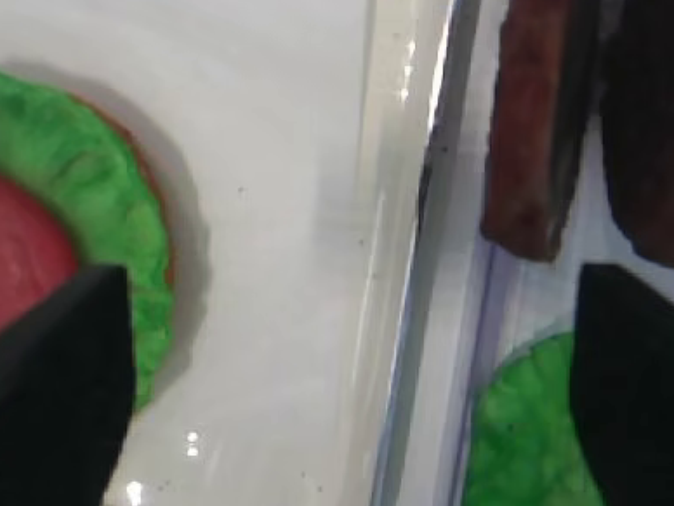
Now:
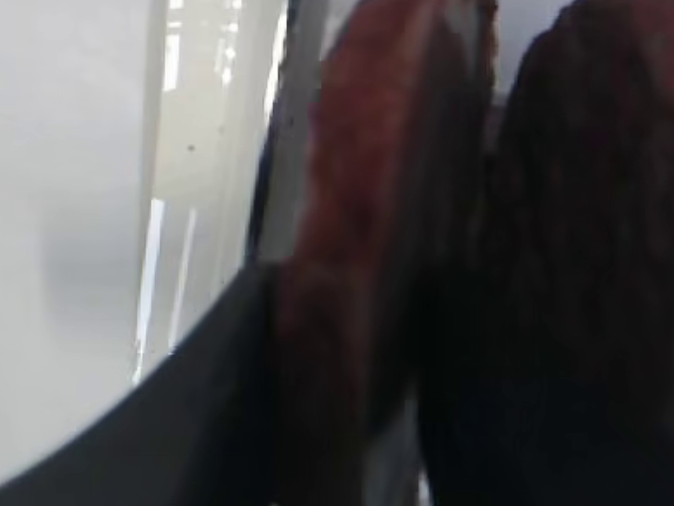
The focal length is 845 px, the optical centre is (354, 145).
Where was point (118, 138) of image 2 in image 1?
[348, 28]
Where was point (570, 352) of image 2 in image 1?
[657, 110]
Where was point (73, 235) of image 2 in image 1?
[316, 97]
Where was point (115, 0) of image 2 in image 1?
out of view
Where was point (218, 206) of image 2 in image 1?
[414, 77]
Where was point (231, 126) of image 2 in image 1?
[424, 19]
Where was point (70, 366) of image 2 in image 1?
[312, 191]
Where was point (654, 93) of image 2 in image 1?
out of view
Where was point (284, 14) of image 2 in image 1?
out of view
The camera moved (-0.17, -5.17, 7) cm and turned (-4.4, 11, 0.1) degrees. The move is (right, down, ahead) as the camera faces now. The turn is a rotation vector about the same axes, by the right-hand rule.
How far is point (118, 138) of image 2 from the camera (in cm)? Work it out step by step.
Same point in image 1: (348, 28)
Lens distortion: small
With the camera's turn undone = (348, 28) rotated by (4.4, -11, -0.1) degrees = (182, -42)
Shift in y = -42 - 138 = -180 px
Pixels from centre = -42 - 145 = -187 px
Depth = (focal length * move down - pixels from centre * move ahead) / shift = (845 * (-5.17) - (-187) * 7) / (-180) = (-4368.65 - (-1309)) / (-180) = -3059.65 / (-180) = 17.0 cm
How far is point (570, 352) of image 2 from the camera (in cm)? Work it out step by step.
Same point in image 1: (657, 110)
Lens distortion: small
With the camera's turn undone = (657, 110) rotated by (4.4, -11, -0.1) degrees = (485, 47)
Shift in y = 47 - 352 = -305 px
Pixels from centre = 47 - 145 = -98 px
Depth = (focal length * move down - pixels from centre * move ahead) / shift = (845 * (-5.17) - (-98) * 7) / (-305) = (-4368.65 - (-686)) / (-305) = -3682.65 / (-305) = 12.1 cm
